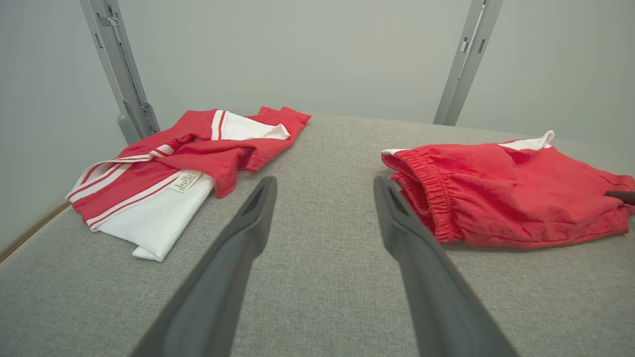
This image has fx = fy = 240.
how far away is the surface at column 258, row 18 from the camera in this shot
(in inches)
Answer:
Close to 26in.
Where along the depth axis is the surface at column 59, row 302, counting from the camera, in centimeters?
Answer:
Roughly 18cm from the viewpoint.
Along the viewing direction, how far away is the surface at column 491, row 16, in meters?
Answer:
0.60m or so.
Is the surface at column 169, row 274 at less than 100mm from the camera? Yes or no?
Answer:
No
